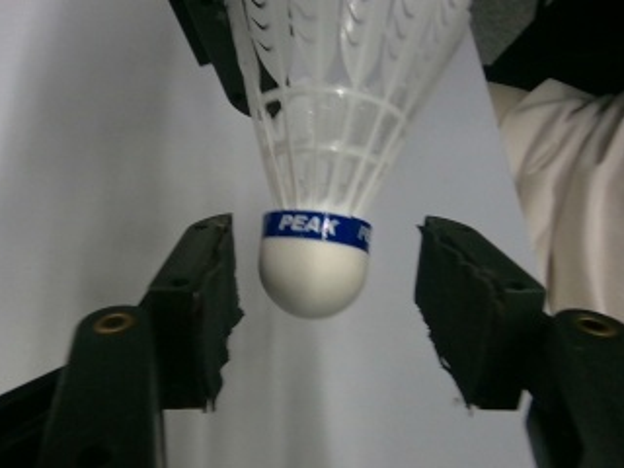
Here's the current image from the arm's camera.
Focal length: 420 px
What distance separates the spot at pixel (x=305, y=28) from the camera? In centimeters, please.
Estimated at 8.9 centimeters.
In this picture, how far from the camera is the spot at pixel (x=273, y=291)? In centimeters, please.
9.6 centimeters or so.
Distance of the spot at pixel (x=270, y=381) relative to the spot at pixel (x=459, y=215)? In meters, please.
It comes to 0.120 meters.
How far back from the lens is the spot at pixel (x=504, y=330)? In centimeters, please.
The camera is 7.4 centimeters from the spot at pixel (x=504, y=330).
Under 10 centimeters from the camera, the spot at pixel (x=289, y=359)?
No
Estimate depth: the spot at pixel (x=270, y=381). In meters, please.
About 0.181 meters.
